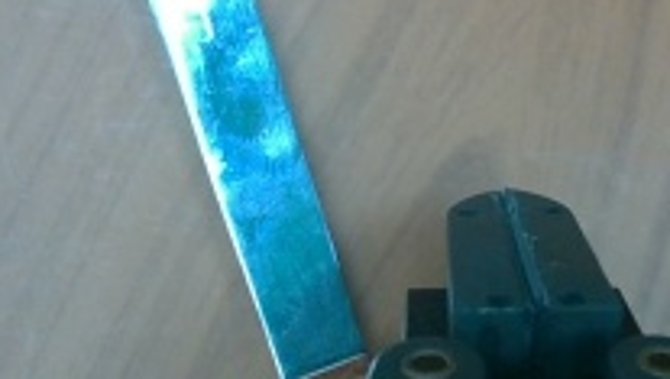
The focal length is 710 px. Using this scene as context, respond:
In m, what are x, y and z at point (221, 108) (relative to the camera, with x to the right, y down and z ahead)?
(-0.018, -0.014, 0.123)

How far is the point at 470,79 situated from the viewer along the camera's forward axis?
124 millimetres

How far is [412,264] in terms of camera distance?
0.396ft

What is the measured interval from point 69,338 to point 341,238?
0.151 feet

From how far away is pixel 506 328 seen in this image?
74 millimetres

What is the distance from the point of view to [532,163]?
122mm

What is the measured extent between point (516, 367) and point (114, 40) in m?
0.088

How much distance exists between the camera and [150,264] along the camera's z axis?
121mm

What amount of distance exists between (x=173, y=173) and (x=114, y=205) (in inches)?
0.42

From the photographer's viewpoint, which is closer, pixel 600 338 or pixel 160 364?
pixel 600 338

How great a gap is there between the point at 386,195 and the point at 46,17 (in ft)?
0.210

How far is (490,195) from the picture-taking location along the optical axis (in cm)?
12.0

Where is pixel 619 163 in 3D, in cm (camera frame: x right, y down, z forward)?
(5.2, -0.5, 12.3)

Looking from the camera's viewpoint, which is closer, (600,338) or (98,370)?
(600,338)

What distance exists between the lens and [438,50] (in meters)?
0.125

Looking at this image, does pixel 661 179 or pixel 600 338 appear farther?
pixel 661 179

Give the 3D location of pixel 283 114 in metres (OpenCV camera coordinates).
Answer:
(-0.008, -0.013, 0.123)

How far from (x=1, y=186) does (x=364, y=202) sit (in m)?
0.058

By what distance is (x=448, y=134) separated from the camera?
123 mm

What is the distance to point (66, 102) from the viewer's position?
12.5 cm

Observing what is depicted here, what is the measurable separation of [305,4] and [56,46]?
0.042 meters
